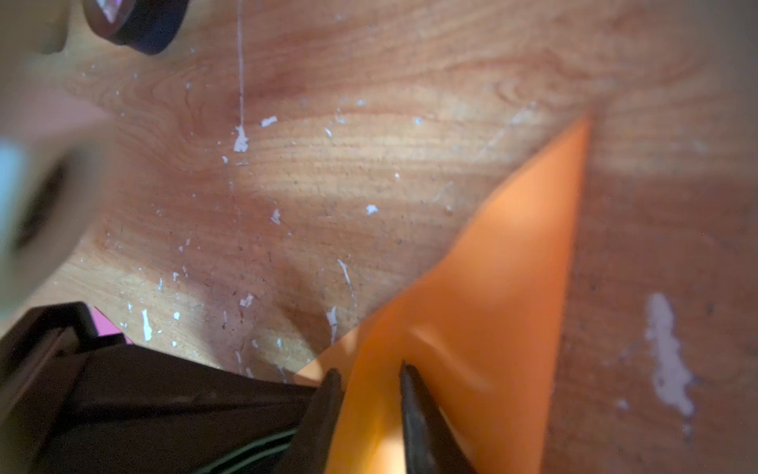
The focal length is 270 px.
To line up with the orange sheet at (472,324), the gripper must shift right.
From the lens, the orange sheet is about 8.5 cm away.
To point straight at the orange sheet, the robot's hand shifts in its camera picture up.
